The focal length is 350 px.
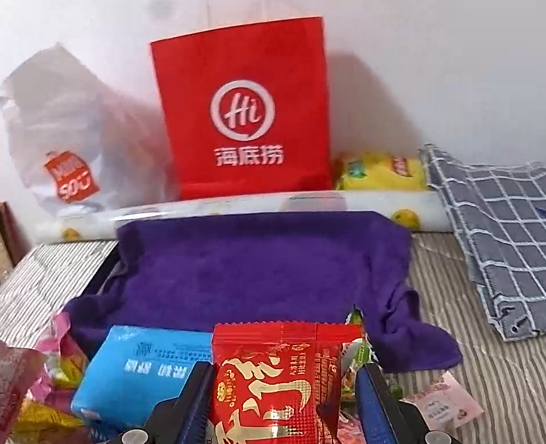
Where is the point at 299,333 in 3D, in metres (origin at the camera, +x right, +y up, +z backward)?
(0.009, -0.038, -0.117)

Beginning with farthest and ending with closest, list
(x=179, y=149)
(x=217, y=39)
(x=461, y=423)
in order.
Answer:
(x=179, y=149) > (x=217, y=39) > (x=461, y=423)

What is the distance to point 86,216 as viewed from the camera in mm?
503

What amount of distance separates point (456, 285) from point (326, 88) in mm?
278

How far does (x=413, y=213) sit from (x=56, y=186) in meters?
0.54

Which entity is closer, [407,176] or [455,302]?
[455,302]

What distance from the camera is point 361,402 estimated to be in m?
0.10

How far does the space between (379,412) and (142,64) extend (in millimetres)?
627

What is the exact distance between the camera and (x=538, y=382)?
0.734 feet

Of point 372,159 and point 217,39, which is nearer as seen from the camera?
point 217,39

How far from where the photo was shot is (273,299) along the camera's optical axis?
355mm

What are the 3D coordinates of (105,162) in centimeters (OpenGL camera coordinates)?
(-24.2, 9.4, -47.2)

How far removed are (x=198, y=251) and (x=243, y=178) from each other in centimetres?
12.7

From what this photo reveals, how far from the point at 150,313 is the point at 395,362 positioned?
251 millimetres

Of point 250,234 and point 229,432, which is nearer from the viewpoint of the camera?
point 229,432

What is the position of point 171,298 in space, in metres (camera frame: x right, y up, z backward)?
(-0.112, -0.082, -0.372)

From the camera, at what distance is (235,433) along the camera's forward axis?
3.34 inches

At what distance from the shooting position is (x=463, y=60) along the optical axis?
47.6 centimetres

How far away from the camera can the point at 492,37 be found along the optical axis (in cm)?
44.2

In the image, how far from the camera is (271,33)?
0.39 meters

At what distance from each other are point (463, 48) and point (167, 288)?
1.848 feet

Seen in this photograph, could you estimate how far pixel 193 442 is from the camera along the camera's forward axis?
76 mm

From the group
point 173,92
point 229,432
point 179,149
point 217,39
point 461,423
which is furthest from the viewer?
point 179,149
